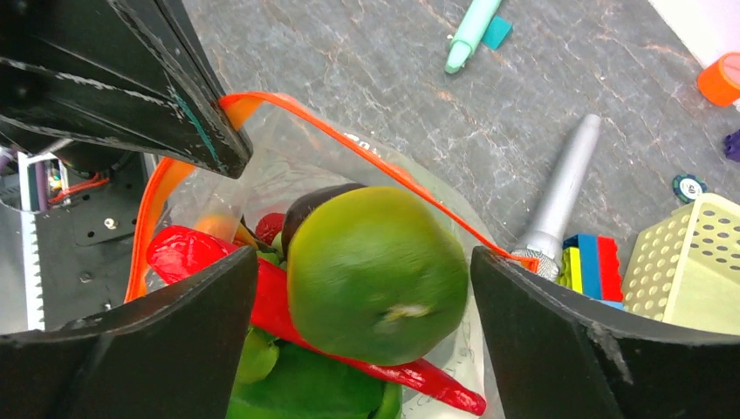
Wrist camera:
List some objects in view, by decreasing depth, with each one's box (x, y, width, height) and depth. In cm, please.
1. teal eraser: [482, 16, 30, 34], 48.0 cm
2. light green marker: [445, 0, 57, 74], 45.1 cm
3. colorful toy block: [558, 234, 64, 69], 35.7 cm
4. silver microphone: [511, 114, 90, 166], 35.3 cm
5. yellow plastic basket: [622, 194, 118, 140], 31.3 cm
6. red chili pepper: [147, 226, 339, 190], 16.0 cm

